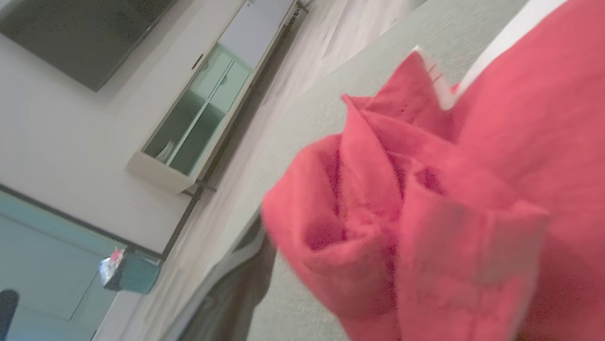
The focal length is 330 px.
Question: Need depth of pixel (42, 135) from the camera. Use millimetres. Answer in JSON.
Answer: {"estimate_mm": 1989}

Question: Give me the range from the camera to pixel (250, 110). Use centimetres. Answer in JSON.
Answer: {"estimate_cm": 264.9}

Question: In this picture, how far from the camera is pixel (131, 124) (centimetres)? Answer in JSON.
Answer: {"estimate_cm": 227.7}

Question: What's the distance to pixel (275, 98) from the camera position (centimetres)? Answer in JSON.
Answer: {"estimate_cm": 228.3}

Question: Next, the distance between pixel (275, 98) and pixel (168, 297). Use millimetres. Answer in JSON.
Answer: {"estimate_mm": 1375}

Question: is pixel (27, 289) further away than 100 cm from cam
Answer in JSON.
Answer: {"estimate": true}

